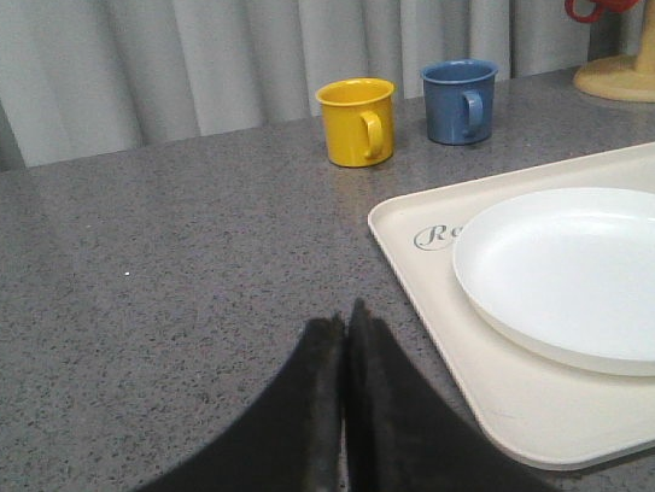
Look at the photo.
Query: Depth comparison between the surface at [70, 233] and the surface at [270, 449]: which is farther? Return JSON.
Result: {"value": "surface at [70, 233]"}
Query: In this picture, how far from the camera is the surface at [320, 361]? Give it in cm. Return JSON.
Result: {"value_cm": 10.1}
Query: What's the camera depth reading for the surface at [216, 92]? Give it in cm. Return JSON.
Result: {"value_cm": 70.6}
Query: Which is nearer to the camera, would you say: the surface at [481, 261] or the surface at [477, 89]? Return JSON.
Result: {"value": "surface at [481, 261]"}
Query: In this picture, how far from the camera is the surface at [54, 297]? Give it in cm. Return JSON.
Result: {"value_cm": 45.4}
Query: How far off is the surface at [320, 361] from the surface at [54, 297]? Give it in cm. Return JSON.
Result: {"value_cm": 40.6}
